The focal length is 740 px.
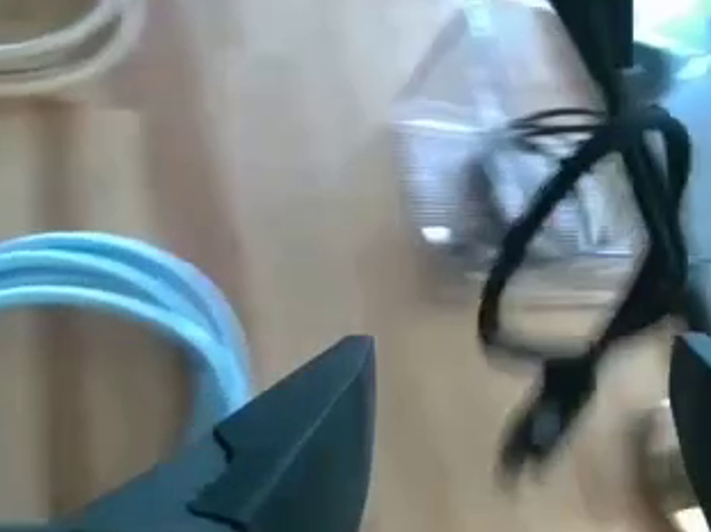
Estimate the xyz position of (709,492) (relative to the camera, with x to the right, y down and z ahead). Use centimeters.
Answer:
(4.4, 2.8, 8.8)

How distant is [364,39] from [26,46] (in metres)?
0.202

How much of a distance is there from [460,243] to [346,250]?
74mm

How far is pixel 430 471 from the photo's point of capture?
14.24 inches

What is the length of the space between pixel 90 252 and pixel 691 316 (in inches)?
15.63

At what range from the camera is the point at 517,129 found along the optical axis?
0.493 metres

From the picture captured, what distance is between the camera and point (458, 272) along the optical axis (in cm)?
42.1

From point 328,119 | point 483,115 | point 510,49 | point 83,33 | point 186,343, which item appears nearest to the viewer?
point 186,343

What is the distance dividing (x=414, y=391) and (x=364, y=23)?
23.7cm

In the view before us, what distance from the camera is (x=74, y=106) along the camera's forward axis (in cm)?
34.8

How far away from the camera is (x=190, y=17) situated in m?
0.401

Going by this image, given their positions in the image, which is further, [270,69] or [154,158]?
[270,69]

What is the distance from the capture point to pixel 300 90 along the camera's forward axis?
1.375ft

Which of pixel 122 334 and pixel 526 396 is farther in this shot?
pixel 526 396

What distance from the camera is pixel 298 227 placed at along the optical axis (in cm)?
38.1

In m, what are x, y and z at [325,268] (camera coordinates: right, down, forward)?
(-0.013, 0.001, 0.380)

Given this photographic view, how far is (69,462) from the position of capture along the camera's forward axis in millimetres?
290

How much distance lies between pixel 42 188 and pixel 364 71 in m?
0.201

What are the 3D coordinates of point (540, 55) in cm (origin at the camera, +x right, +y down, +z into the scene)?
(14.4, -16.3, 55.3)

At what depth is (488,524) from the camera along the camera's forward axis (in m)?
0.365

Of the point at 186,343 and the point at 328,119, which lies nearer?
the point at 186,343

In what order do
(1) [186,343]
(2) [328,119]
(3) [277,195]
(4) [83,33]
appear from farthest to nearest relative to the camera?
(2) [328,119] → (3) [277,195] → (4) [83,33] → (1) [186,343]

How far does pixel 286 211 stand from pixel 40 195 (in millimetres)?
111
